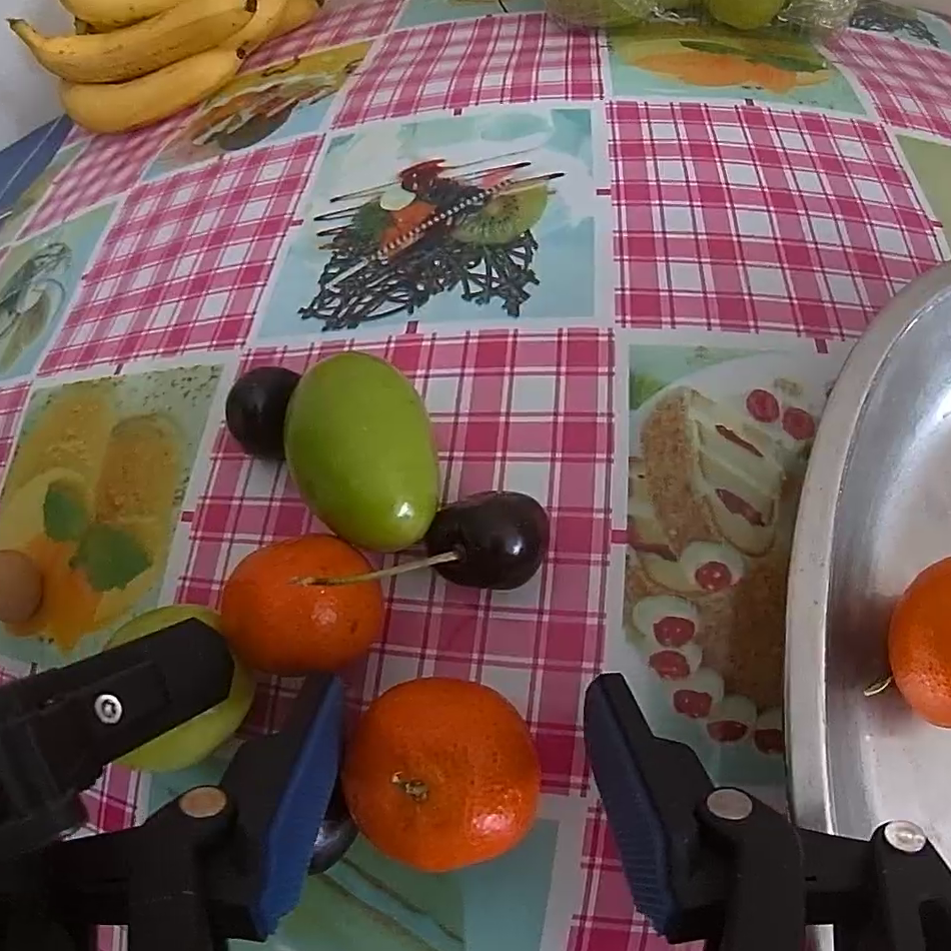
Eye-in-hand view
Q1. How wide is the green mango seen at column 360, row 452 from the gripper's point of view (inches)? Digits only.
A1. 1.3

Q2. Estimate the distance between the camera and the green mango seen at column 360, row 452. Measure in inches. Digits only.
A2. 5.2

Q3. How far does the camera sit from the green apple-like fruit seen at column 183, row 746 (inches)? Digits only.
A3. 5.0

